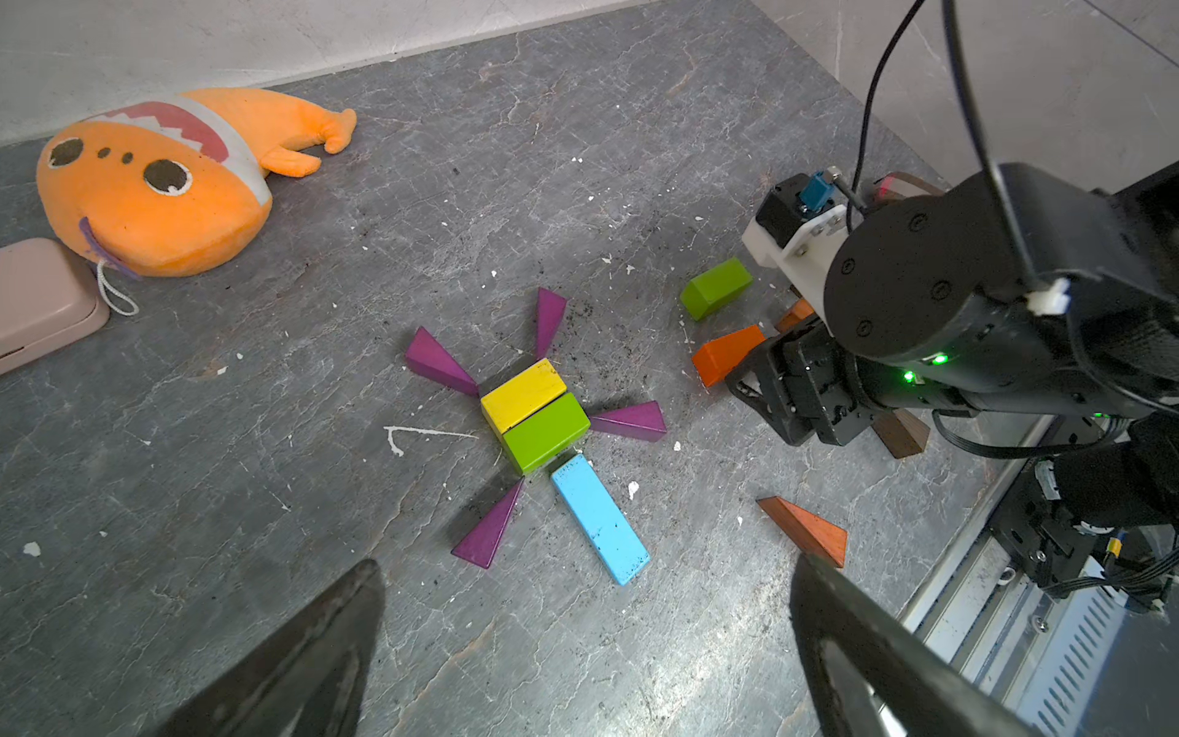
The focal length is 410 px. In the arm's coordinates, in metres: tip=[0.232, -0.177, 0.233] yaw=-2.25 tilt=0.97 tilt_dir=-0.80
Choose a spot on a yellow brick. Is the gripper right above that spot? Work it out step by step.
Yellow brick: pixel (530, 390)
Where the gripper would land: (534, 587)
Error right in the image ≈ -0.012 m
Error up in the image ≈ 0.123 m
Image right, in the arm's axes = (cos(yaw), sin(yaw)) = (cos(-2.25), sin(-2.25)) = (-0.628, -0.778)
Image up, in the arm's axes = (-sin(yaw), cos(yaw)) = (0.778, -0.628)
Move = error right × image right + error up × image up = -0.012 × (-0.628, -0.778) + 0.123 × (0.778, -0.628) = (0.103, -0.068) m
New position = tip + move = (0.232, -0.177) + (0.103, -0.068) = (0.335, -0.245) m
Distance to move = √(0.103² + (-0.068)²) = 0.123 m
Lined up (within 0.02 m)? 0.123 ≥ 0.02, so no
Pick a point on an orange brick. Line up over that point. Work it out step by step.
Orange brick: pixel (710, 364)
Where the gripper would land: (534, 587)
Error right in the image ≈ 0.141 m
Error up in the image ≈ 0.159 m
Image right, in the arm's axes = (cos(yaw), sin(yaw)) = (cos(-2.25), sin(-2.25)) = (-0.628, -0.778)
Image up, in the arm's axes = (-sin(yaw), cos(yaw)) = (0.778, -0.628)
Move = error right × image right + error up × image up = 0.141 × (-0.628, -0.778) + 0.159 × (0.778, -0.628) = (0.035, -0.210) m
New position = tip + move = (0.232, -0.177) + (0.035, -0.210) = (0.267, -0.387) m
Distance to move = √(0.035² + (-0.210)²) = 0.213 m
Lined up already (within 0.02 m)? 0.213 ≥ 0.02, so no
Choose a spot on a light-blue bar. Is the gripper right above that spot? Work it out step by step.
Light-blue bar: pixel (624, 554)
Where the gripper would land: (534, 587)
Error right in the image ≈ 0.060 m
Error up in the image ≈ 0.019 m
Image right, in the arm's axes = (cos(yaw), sin(yaw)) = (cos(-2.25), sin(-2.25)) = (-0.628, -0.778)
Image up, in the arm's axes = (-sin(yaw), cos(yaw)) = (0.778, -0.628)
Move = error right × image right + error up × image up = 0.060 × (-0.628, -0.778) + 0.019 × (0.778, -0.628) = (-0.023, -0.059) m
New position = tip + move = (0.232, -0.177) + (-0.023, -0.059) = (0.209, -0.236) m
Distance to move = √((-0.023)² + (-0.059)²) = 0.063 m
Lined up (within 0.02 m)? 0.063 ≥ 0.02, so no
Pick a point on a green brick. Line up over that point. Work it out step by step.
Green brick: pixel (722, 282)
Where the gripper would land: (534, 587)
Error right in the image ≈ 0.159 m
Error up in the image ≈ 0.234 m
Image right, in the arm's axes = (cos(yaw), sin(yaw)) = (cos(-2.25), sin(-2.25)) = (-0.628, -0.778)
Image up, in the arm's axes = (-sin(yaw), cos(yaw)) = (0.778, -0.628)
Move = error right × image right + error up × image up = 0.159 × (-0.628, -0.778) + 0.234 × (0.778, -0.628) = (0.082, -0.271) m
New position = tip + move = (0.232, -0.177) + (0.082, -0.271) = (0.314, -0.448) m
Distance to move = √(0.082² + (-0.271)²) = 0.283 m
Lined up already (within 0.02 m)? 0.283 ≥ 0.02, so no
